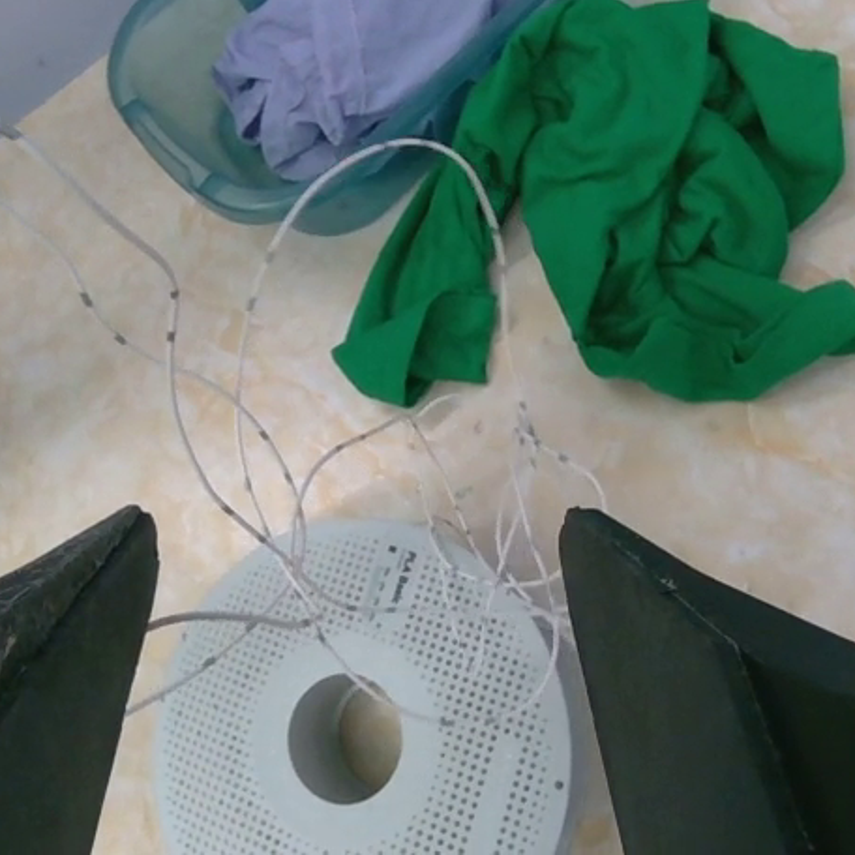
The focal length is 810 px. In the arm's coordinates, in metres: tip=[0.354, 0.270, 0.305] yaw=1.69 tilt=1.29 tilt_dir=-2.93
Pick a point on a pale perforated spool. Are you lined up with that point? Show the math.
Pale perforated spool: pixel (475, 797)
Spot straight below the gripper: (530, 654)
Offset right in the image: about -0.027 m
Offset up in the image: about -0.055 m
Image right, in the arm's axes = (cos(yaw), sin(yaw)) = (cos(1.69), sin(1.69)) = (-0.119, 0.993)
Image up, in the arm's axes = (-sin(yaw), cos(yaw)) = (-0.993, -0.119)
Move = offset right * image right + offset up * image up = -0.027 * (-0.119, 0.993) + (-0.055) * (-0.993, -0.119) = (0.058, -0.020) m
Goal = tip + move = (0.354, 0.270) + (0.058, -0.020) = (0.412, 0.250) m
Distance to move = sqrt(0.058^2 + (-0.020)^2) = 0.061 m
Lined up (within 0.02 m)? 0.061 >= 0.02, so no
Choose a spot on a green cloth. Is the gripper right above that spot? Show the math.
Green cloth: pixel (651, 119)
Spot straight below the gripper: (530, 654)
Offset right in the image: about 0.081 m
Offset up in the image: about 0.265 m
Image right, in the arm's axes = (cos(yaw), sin(yaw)) = (cos(1.69), sin(1.69)) = (-0.119, 0.993)
Image up, in the arm's axes = (-sin(yaw), cos(yaw)) = (-0.993, -0.119)
Move = offset right * image right + offset up * image up = 0.081 * (-0.119, 0.993) + 0.265 * (-0.993, -0.119) = (-0.273, 0.049) m
Goal = tip + move = (0.354, 0.270) + (-0.273, 0.049) = (0.081, 0.319) m
Distance to move = sqrt((-0.273)^2 + 0.049^2) = 0.277 m
Lined up (within 0.02 m)? 0.277 >= 0.02, so no
